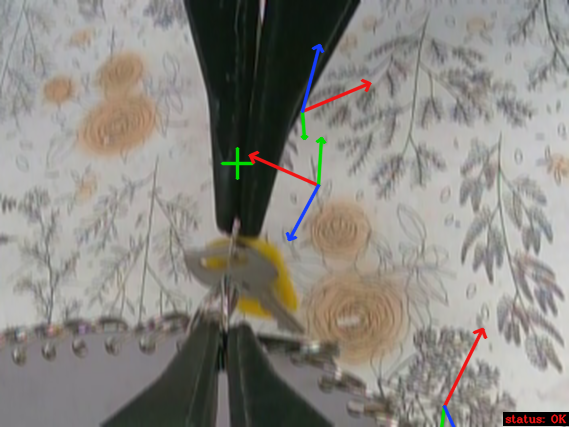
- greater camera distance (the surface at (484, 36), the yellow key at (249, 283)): The surface at (484, 36)
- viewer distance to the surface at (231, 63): 126 mm
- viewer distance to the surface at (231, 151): 140 mm
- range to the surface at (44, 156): 333 mm
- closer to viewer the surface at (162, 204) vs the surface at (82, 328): The surface at (82, 328)
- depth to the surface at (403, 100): 311 mm
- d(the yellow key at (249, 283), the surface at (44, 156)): 206 mm
